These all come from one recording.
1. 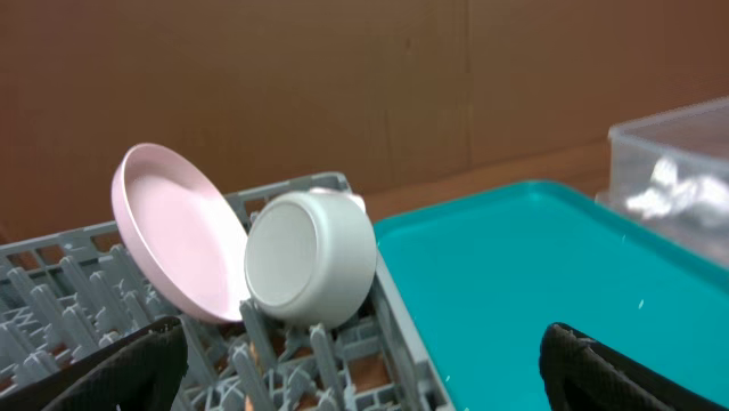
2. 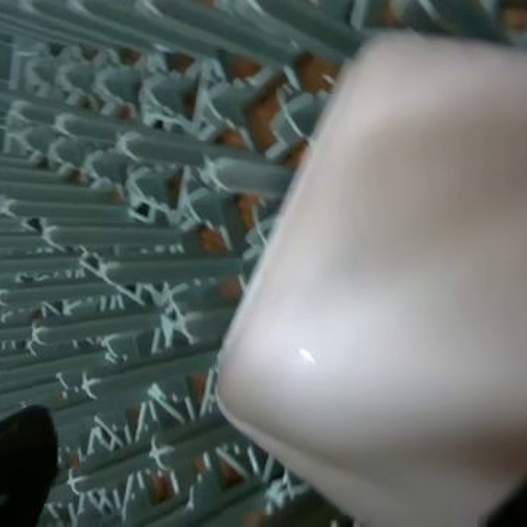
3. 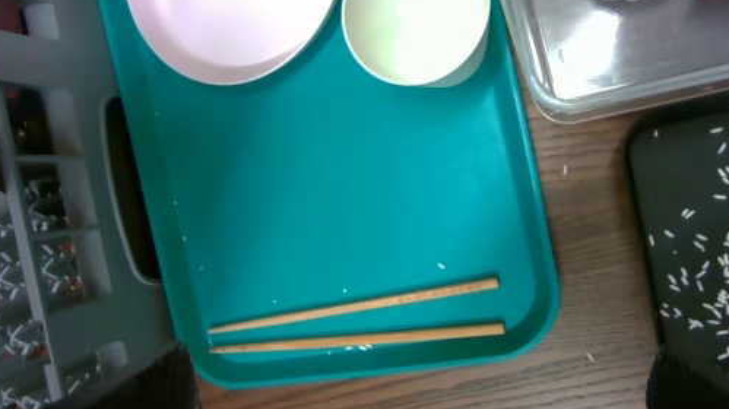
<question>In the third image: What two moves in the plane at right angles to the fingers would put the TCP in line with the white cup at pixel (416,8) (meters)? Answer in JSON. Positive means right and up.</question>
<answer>{"right_m": -0.003, "up_m": 0.058}</answer>
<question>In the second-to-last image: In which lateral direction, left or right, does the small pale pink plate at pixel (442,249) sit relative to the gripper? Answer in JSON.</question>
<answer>{"result": "right"}</answer>
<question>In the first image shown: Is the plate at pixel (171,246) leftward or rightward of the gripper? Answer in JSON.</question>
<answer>{"result": "left"}</answer>
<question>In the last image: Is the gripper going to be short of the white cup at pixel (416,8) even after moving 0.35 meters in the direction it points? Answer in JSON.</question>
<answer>{"result": false}</answer>
